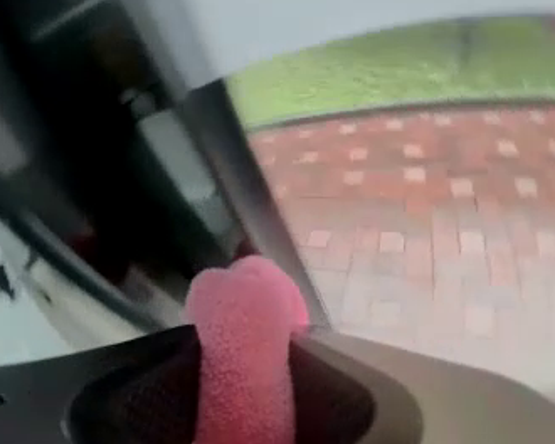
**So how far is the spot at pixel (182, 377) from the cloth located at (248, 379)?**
around 24 mm

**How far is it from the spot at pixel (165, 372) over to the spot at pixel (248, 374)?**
around 32 mm

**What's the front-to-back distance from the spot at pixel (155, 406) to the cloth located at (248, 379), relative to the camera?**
around 24 mm

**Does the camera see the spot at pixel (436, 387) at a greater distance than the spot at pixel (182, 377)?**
nope

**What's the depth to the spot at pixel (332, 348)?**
around 81 mm

